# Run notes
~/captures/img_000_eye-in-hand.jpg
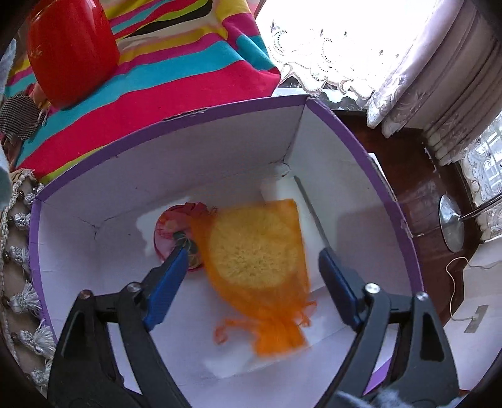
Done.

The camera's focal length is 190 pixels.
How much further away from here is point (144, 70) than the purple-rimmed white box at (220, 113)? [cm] ~3.6 cm
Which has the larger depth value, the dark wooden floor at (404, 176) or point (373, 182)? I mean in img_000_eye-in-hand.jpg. the dark wooden floor at (404, 176)
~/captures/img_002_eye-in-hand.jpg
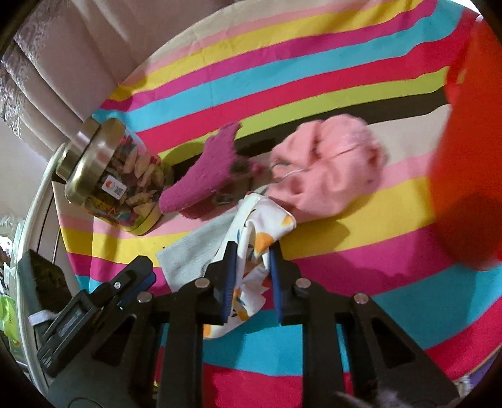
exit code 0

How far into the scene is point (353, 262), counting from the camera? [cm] ~13.1 cm
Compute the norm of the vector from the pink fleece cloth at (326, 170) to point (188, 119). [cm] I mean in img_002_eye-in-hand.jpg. ~30.4 cm
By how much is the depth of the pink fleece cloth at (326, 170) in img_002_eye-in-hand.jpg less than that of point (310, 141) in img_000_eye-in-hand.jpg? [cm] 5.1 cm
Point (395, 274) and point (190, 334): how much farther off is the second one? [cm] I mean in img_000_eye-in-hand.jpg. ~2.7 cm
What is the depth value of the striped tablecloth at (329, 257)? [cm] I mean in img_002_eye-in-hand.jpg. ~14.2 cm
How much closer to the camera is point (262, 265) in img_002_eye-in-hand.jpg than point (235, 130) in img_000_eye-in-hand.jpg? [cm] 5.3 cm
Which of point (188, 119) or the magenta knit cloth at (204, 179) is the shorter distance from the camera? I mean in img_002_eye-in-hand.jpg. the magenta knit cloth at (204, 179)
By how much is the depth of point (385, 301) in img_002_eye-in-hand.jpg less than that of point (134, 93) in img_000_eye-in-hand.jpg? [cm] 5.4 cm
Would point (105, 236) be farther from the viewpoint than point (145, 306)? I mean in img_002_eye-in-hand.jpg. yes
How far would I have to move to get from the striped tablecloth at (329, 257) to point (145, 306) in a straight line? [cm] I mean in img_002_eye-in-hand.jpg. ~13.3 cm
